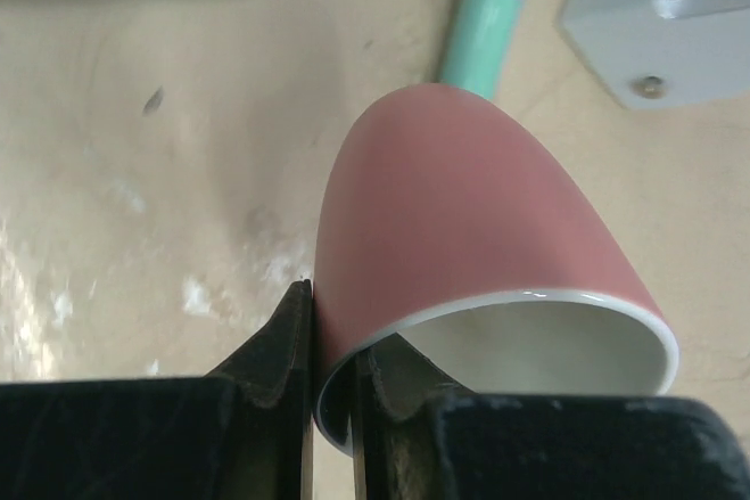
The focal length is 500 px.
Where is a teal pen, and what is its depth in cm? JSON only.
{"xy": [478, 64], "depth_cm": 28.2}
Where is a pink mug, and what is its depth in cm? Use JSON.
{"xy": [471, 261], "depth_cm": 9.5}
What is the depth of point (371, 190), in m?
0.123
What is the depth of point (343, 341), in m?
0.097
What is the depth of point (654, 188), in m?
0.403
